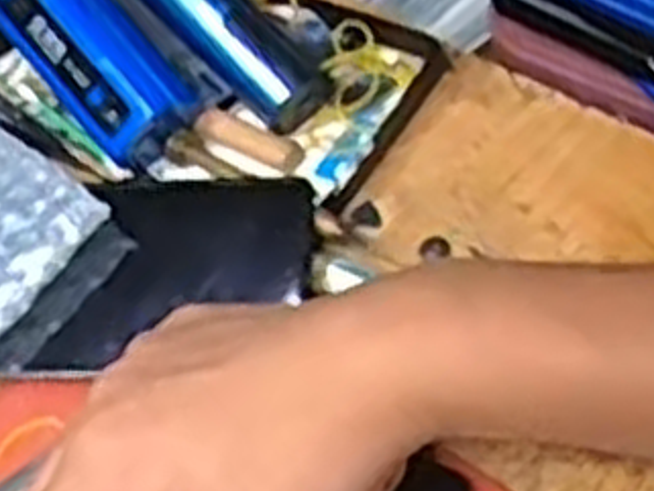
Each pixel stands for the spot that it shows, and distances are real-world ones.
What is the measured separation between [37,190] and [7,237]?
0.020 metres

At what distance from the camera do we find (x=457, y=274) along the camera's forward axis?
40.7cm

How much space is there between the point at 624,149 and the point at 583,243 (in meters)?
0.039

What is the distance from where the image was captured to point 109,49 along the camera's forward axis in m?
0.530

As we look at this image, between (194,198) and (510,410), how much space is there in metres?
0.170

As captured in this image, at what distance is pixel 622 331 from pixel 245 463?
10.5 centimetres

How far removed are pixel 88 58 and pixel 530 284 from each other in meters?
0.208

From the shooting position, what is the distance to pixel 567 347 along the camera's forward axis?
37.7 cm

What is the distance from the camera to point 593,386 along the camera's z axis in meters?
0.377

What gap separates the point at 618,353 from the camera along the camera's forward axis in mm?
374

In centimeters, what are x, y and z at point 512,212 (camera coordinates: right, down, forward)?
(6.5, -1.2, 50.8)

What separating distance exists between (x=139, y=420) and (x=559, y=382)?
0.114 metres

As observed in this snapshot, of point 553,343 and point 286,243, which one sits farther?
point 286,243

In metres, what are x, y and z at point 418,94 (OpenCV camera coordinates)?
(0.035, -0.057, 0.545)

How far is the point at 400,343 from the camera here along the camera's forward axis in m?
0.386

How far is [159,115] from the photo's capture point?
526mm

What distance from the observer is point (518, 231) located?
1.653ft

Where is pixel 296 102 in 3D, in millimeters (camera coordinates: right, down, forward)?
(-11, -52, 528)

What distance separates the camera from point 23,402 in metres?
0.490
